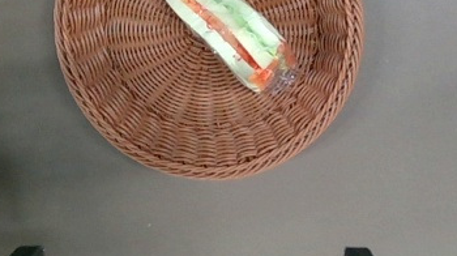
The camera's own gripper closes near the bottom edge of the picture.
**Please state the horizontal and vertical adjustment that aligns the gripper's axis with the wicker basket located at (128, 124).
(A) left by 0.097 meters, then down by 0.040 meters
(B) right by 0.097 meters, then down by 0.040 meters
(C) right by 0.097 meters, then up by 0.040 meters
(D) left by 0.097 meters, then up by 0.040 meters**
A

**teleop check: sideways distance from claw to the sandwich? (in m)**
Right by 0.006 meters

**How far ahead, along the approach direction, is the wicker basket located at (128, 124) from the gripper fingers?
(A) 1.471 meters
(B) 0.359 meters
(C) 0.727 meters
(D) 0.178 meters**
B

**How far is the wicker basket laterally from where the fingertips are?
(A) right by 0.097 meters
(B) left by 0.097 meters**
B

